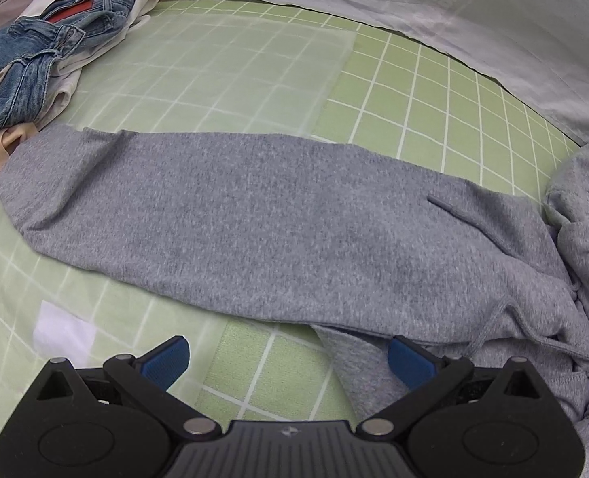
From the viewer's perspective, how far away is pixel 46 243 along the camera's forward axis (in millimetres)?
175

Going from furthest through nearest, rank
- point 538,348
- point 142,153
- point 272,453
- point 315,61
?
point 315,61 > point 142,153 > point 538,348 > point 272,453

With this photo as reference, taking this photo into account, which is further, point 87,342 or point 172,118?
point 172,118

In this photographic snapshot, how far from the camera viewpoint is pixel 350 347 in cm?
15.5

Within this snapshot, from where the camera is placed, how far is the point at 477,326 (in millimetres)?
154

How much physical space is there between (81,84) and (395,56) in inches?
13.81

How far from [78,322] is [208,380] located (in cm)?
10.0

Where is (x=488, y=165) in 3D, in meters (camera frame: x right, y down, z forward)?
(0.173, -0.070, 0.226)

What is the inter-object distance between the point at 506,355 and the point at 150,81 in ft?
1.215

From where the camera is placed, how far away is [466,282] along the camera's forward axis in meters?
0.165

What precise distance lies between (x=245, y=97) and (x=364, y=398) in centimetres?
23.8

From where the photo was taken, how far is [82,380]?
6.6 cm

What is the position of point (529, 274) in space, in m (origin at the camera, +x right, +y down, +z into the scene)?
(0.169, 0.021, 0.168)

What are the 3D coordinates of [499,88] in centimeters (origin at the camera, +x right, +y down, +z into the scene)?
(25.6, -19.8, 28.1)

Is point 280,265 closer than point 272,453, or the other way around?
point 272,453

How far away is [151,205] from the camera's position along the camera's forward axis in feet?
0.627

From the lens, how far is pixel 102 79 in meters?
0.249

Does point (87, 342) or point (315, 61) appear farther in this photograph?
point (315, 61)

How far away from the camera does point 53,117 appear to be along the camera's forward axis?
0.224m

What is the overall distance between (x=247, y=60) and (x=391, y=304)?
25.1cm

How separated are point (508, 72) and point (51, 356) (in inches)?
22.15

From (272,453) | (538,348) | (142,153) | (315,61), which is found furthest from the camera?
(315,61)

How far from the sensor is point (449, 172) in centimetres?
21.8
